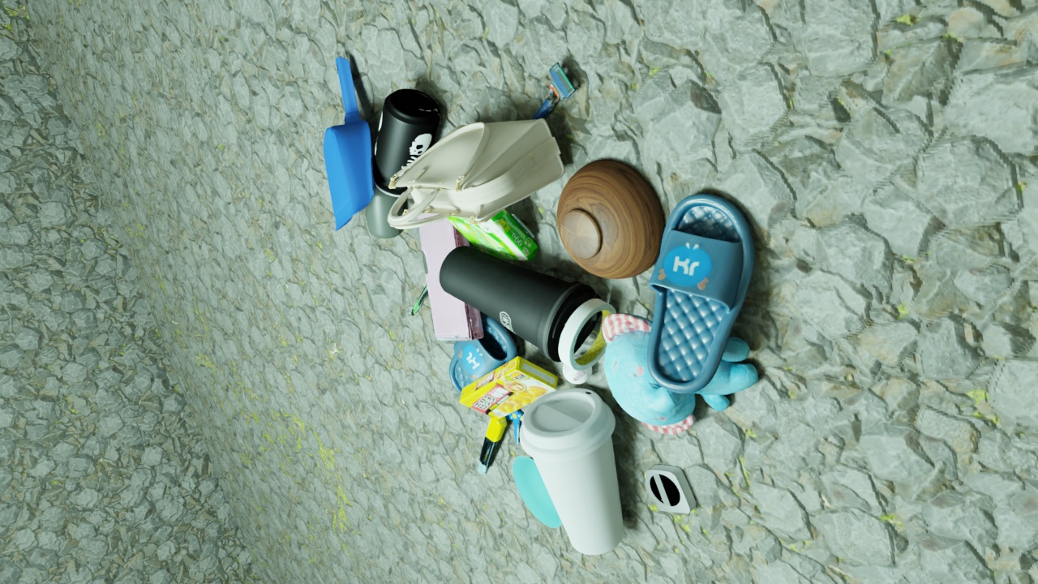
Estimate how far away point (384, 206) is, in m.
1.172
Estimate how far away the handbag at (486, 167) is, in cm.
91.8
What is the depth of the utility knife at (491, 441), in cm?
127.4
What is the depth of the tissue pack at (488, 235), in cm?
101.5
